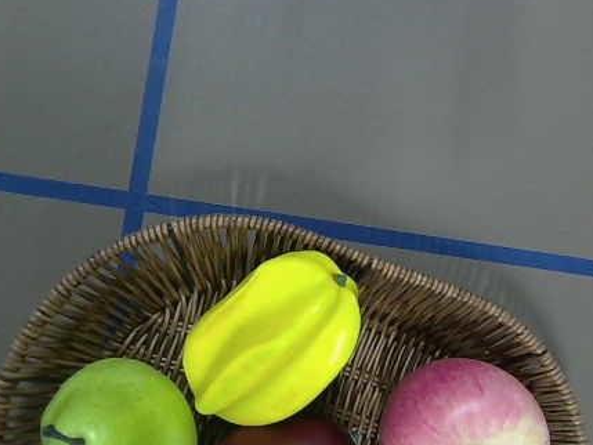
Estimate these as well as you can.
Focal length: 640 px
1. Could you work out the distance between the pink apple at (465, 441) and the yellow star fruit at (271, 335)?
approximately 10.1 centimetres
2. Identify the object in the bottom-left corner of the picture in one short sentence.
It is a green apple-like fruit with a dark stem.
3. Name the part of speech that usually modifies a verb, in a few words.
An adverb
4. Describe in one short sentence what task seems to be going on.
The camera seems to be positioned over a basket to pick up or place fruit.
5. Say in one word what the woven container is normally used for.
Storage
